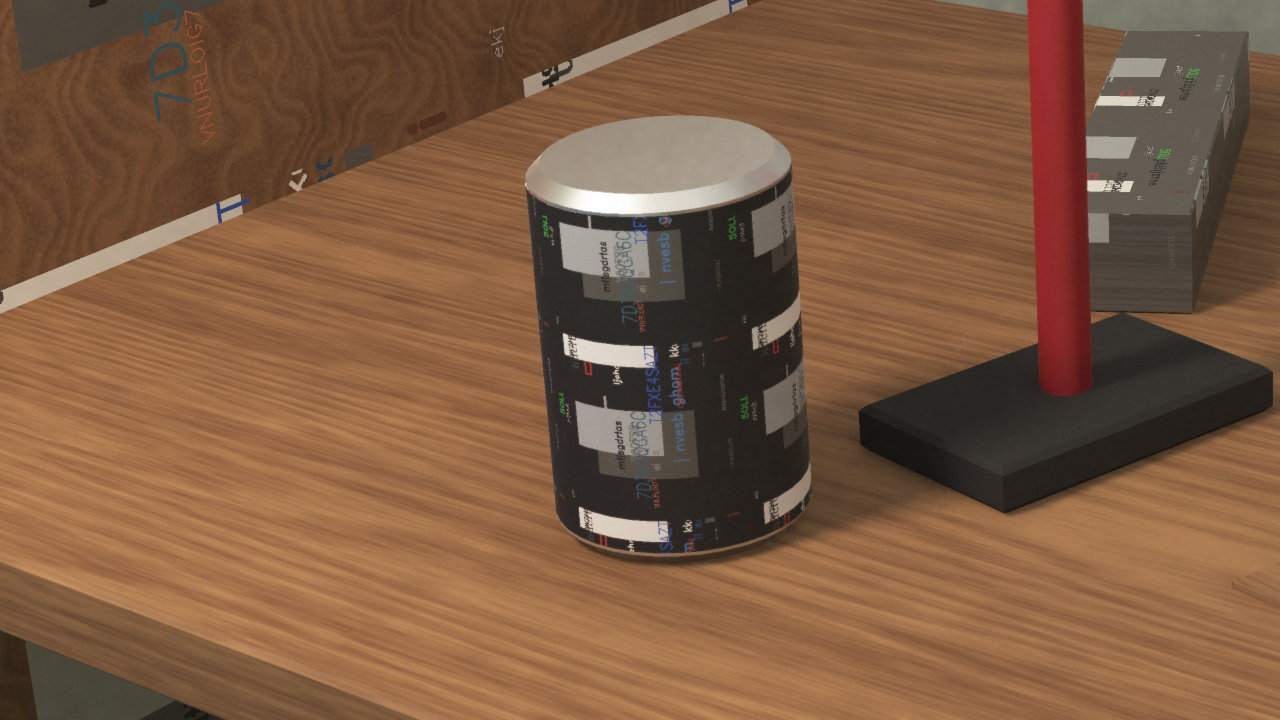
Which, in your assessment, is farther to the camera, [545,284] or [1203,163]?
[1203,163]

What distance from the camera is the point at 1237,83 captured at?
118.8 cm

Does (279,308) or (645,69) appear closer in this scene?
(279,308)

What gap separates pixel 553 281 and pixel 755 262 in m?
0.056

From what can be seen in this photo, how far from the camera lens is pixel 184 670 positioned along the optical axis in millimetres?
922

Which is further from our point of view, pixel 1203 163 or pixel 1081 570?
pixel 1203 163

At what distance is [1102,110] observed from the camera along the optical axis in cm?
115.3

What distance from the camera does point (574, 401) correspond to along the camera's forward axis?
0.917m

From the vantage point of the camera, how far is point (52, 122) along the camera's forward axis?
1151 millimetres

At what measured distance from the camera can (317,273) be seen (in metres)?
1.163

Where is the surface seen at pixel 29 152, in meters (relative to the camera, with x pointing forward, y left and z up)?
(1.146, 0.212, 0.072)

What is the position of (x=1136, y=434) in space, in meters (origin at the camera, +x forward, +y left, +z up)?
(0.960, -0.144, -0.022)

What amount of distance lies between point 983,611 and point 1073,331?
0.118 meters

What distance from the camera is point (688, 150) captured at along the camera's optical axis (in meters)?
0.916

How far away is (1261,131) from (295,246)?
360mm

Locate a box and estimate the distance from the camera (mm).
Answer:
(1163, 165), 1096 mm

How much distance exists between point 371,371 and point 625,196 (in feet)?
0.697

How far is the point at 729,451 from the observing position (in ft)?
2.994
